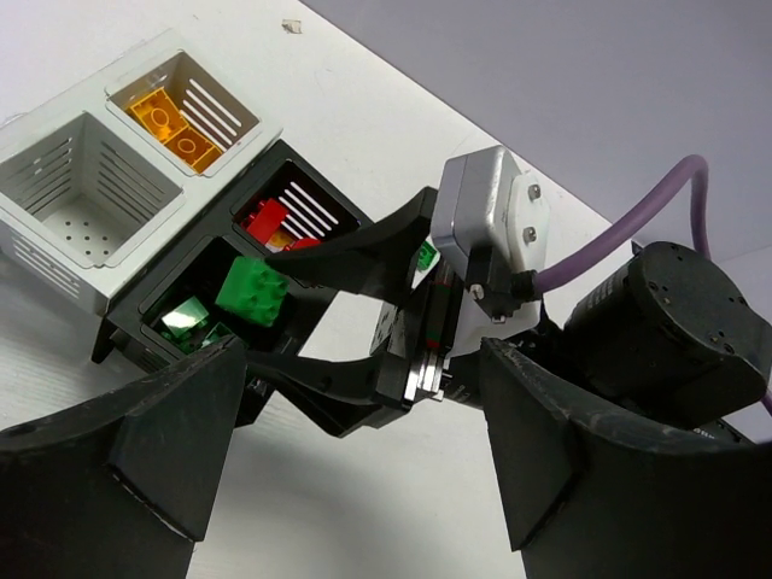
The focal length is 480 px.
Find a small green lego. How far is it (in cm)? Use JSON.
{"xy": [253, 292], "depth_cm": 29.1}
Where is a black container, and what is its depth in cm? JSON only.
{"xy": [191, 265], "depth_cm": 31.3}
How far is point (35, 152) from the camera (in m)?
0.279
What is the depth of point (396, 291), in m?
0.284
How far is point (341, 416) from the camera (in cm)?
25.1
